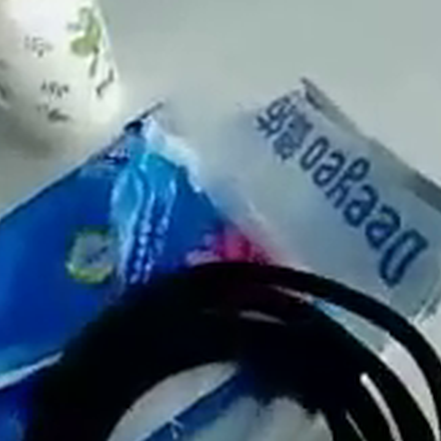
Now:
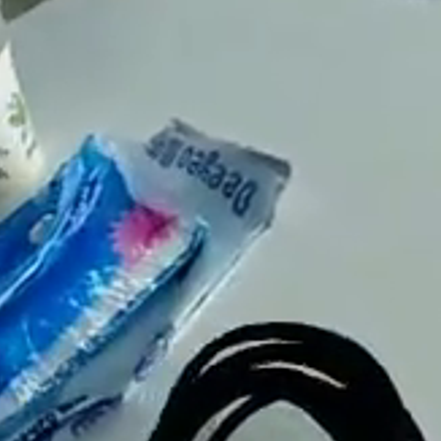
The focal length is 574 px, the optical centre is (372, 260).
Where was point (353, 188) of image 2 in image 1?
out of view
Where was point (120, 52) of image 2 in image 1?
out of view
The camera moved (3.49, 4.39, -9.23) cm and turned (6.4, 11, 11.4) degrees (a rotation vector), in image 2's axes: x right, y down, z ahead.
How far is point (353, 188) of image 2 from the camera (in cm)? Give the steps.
Match in image 1: out of view, so can't triangulate
Depth by eye ≈ 26.7 cm
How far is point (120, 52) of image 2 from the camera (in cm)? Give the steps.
Match in image 1: out of view, so can't triangulate
Depth by eye ≈ 41.5 cm
